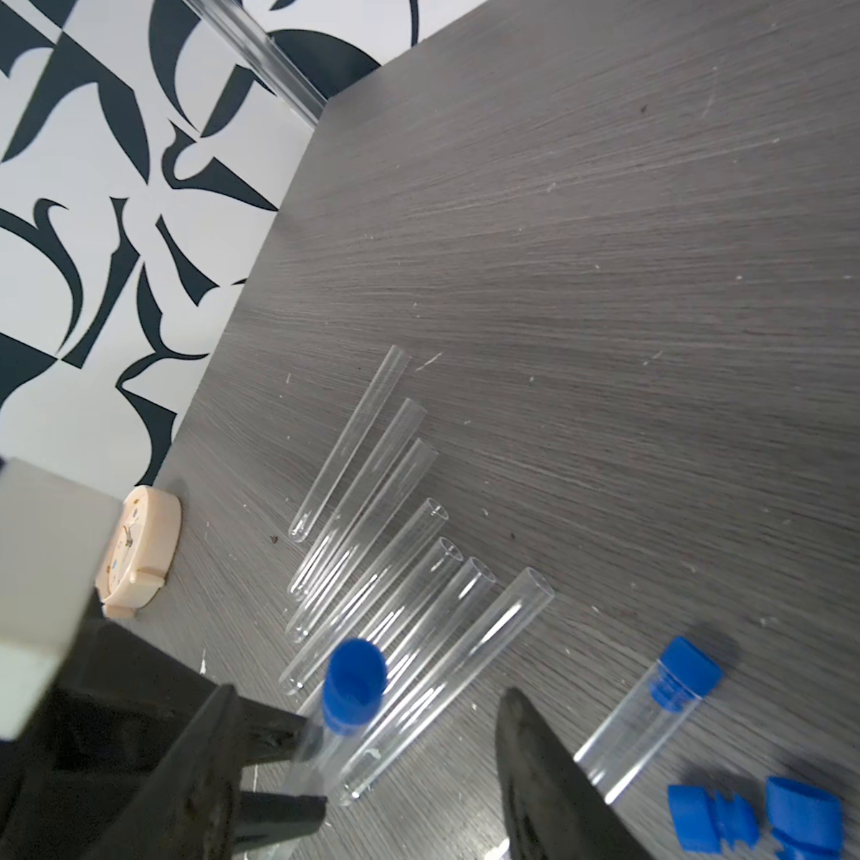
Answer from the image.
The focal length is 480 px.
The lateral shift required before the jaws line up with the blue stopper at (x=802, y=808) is 11.1 cm to the right.
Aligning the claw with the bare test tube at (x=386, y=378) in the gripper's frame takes 0.1 cm to the left and 3.8 cm down.
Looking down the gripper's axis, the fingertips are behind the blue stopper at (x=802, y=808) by 1.1 cm.
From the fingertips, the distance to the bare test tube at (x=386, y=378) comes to 28.0 cm.
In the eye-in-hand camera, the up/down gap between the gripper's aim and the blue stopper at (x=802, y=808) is 5.2 cm down.
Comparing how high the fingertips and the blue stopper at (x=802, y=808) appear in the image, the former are higher.
